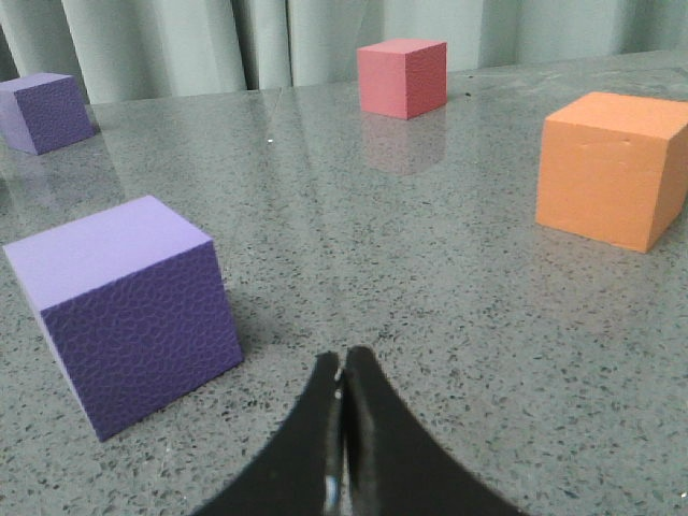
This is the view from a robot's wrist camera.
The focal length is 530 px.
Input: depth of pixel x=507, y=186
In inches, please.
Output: 14.0 in
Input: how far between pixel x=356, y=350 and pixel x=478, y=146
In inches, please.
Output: 13.6 in
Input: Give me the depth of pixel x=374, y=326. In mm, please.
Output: 241 mm
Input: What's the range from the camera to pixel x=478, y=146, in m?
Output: 0.425 m
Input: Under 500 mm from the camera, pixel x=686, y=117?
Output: Yep
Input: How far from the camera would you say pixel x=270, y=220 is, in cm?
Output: 34.3 cm
